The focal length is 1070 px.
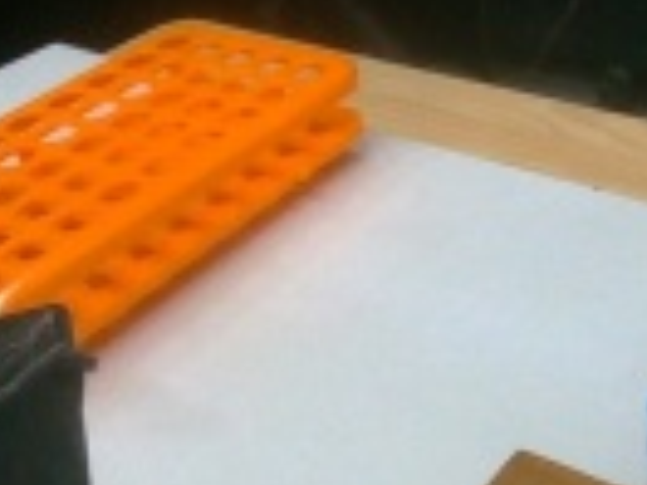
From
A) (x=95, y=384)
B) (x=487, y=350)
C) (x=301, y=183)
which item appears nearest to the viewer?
(x=487, y=350)

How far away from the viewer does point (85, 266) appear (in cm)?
40.5

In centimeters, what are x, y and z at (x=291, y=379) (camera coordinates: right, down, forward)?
(-1.0, 5.0, 39.3)

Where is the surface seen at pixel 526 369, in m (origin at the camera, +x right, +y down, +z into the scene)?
(0.072, 0.045, 0.369)

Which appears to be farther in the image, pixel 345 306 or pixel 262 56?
pixel 262 56

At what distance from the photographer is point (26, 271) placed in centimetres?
39.9

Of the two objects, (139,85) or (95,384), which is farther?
(139,85)

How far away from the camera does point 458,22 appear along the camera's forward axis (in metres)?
1.698

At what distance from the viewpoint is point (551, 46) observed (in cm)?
164.9

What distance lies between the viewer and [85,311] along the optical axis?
419mm

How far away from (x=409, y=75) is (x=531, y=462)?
0.434m

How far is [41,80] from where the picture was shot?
2.184 ft

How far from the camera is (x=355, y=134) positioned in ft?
1.661

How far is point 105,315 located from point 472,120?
0.788ft

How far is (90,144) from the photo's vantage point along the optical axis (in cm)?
47.9

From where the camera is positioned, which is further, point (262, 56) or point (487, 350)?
point (262, 56)

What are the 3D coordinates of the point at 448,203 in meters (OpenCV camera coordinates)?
(0.057, -0.017, 0.470)

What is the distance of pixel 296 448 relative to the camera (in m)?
0.362

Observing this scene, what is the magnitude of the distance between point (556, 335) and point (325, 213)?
0.454 feet

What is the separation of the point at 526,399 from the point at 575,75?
4.598 ft

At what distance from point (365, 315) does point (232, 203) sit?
86mm

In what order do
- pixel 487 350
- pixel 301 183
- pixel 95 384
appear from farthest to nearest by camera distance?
pixel 301 183, pixel 95 384, pixel 487 350

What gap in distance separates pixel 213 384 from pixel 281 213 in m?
0.114
